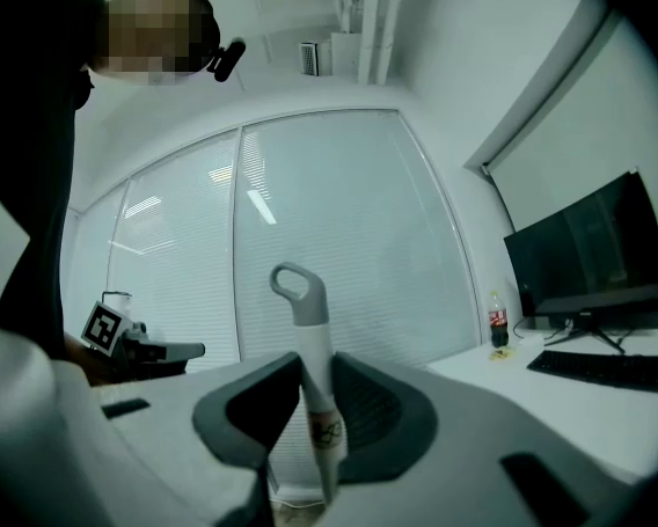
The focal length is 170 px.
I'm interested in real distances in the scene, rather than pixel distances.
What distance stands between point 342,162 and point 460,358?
109.4 centimetres

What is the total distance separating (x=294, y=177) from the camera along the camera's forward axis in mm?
853

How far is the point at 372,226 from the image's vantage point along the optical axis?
794 millimetres

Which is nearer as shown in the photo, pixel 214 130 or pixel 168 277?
pixel 168 277

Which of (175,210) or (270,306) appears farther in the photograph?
(175,210)

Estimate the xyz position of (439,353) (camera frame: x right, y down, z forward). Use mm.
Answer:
(504, 406, 663)

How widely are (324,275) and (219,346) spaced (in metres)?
0.583

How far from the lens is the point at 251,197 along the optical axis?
0.830m

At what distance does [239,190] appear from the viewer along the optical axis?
2.756 feet

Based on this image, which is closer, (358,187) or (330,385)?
(330,385)

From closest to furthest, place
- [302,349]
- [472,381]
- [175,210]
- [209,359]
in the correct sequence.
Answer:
[302,349] → [472,381] → [209,359] → [175,210]

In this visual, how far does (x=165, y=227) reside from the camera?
793 millimetres

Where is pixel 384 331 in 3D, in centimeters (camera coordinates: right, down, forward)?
(23.4, 28.9, 69.4)

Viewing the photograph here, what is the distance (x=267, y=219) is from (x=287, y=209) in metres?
0.112

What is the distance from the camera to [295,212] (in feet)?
2.655

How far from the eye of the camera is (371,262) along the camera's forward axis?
758mm

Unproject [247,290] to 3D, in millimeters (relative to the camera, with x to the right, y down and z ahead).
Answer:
(-362, 117, 727)

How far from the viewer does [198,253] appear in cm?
76.0

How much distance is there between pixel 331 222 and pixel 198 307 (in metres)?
0.752

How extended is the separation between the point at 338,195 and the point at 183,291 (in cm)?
91.4

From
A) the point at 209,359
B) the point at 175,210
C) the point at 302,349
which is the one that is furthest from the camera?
the point at 175,210

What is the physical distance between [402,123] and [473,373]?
1.416 metres

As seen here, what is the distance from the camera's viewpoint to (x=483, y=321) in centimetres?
65.8
